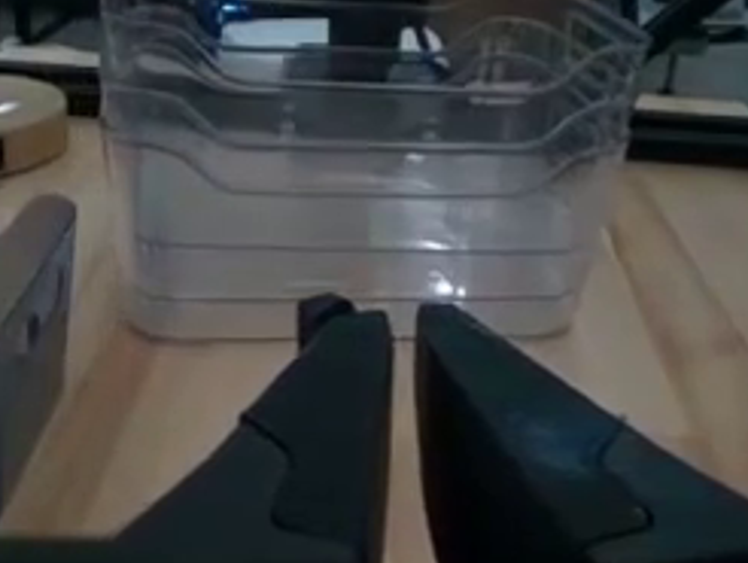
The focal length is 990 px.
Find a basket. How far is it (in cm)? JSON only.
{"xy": [363, 171], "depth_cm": 44.7}
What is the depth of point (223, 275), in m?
0.461
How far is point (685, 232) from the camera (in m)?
0.637
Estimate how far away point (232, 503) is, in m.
0.063
